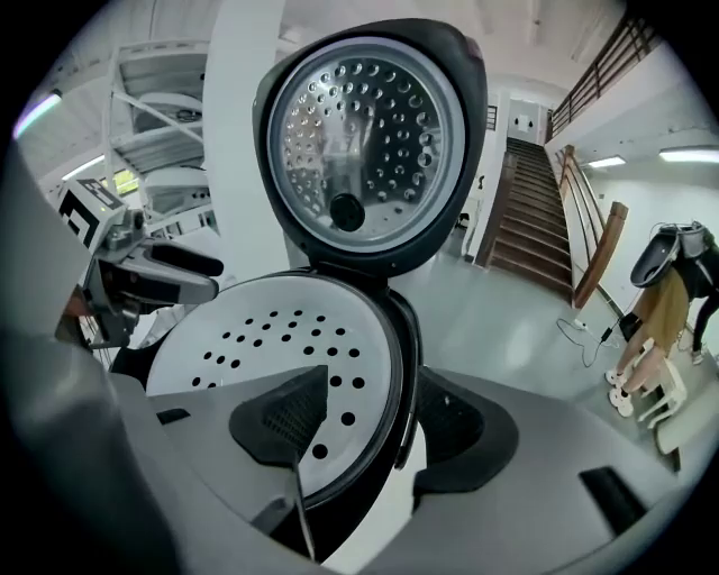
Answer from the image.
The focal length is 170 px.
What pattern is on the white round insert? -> It has rows of small dark round holes.
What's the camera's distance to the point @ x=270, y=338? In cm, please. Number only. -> 18.1
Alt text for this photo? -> A fisheye view of a gripper in front of an open rice cooker, with a staircase and a person in the background.
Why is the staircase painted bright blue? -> It isn't blue; the stairs are brown.
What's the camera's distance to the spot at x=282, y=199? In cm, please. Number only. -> 20.9
